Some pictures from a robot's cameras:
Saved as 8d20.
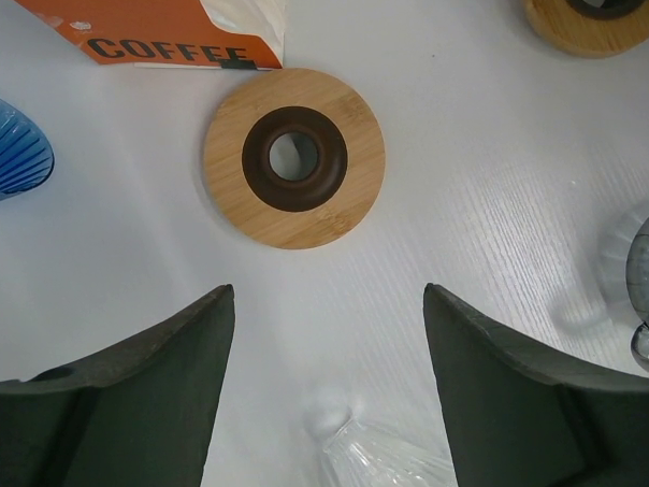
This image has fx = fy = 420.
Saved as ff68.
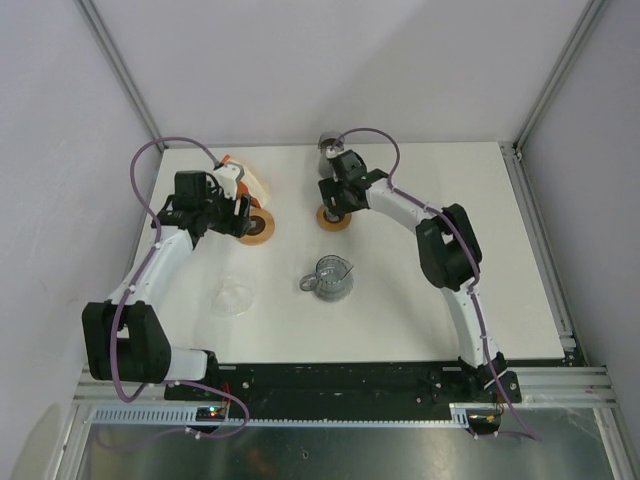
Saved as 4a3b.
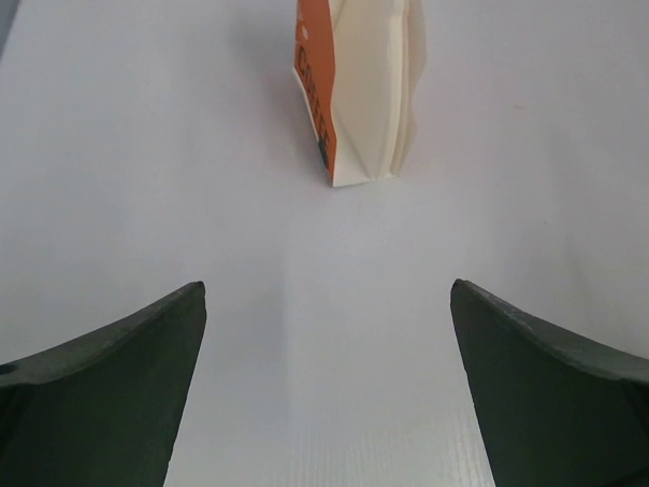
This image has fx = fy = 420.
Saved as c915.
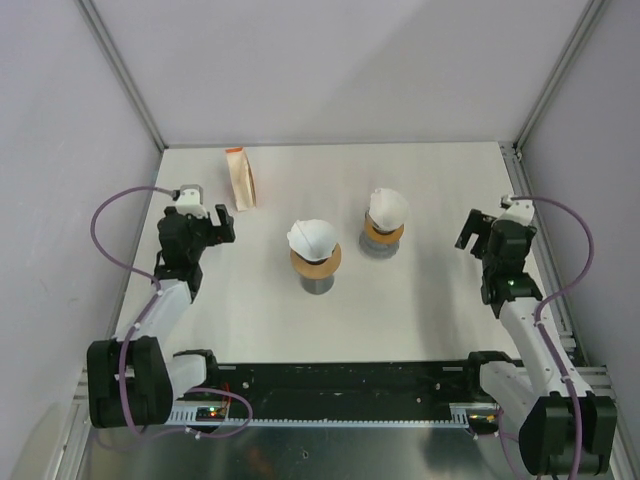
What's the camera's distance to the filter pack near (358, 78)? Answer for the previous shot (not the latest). It's about 0.286 metres away.
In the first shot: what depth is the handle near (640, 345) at It's about 0.258 metres away.
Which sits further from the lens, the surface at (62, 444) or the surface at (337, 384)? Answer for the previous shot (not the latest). It would be the surface at (337, 384).
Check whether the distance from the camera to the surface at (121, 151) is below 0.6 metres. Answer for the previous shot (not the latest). yes
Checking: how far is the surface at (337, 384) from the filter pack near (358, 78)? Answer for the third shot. Around 0.204 metres.
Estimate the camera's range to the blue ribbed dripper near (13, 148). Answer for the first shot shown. Estimated at 0.282 metres.
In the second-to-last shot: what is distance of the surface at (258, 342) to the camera The surface at (258, 342) sits about 0.277 metres away.
